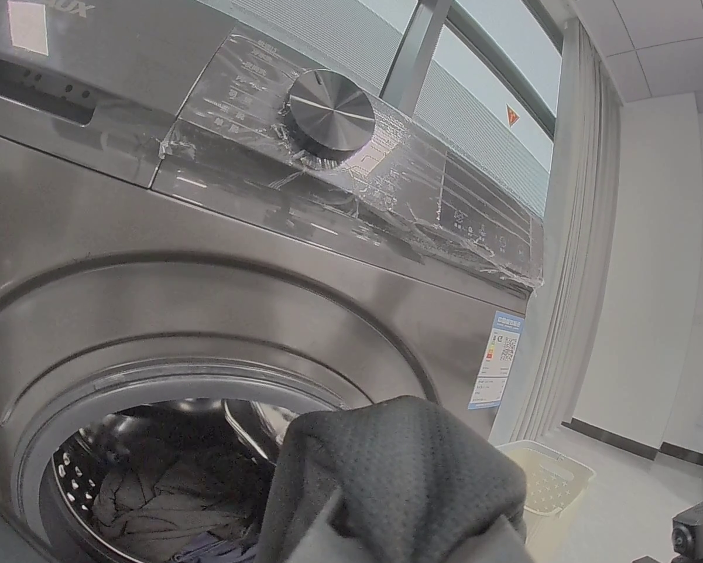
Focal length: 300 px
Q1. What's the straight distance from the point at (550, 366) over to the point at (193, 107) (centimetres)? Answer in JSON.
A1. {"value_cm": 180.2}

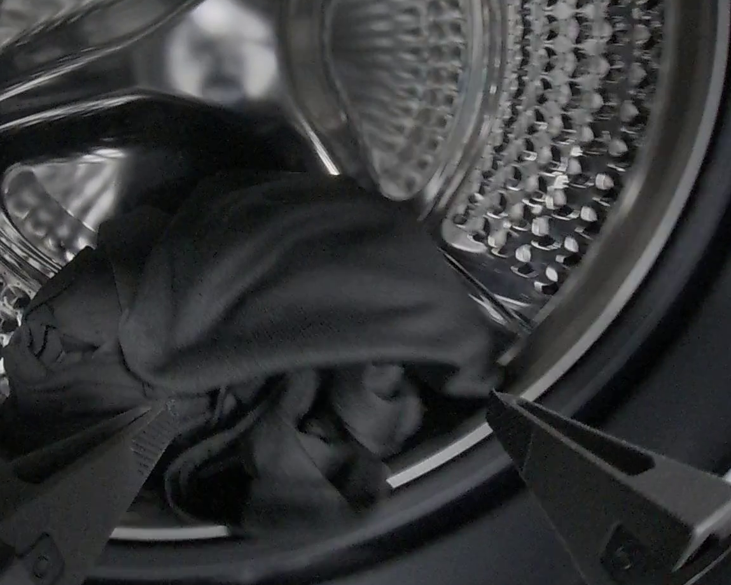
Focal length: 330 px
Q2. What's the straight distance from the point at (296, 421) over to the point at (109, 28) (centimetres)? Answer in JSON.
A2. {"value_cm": 24.1}

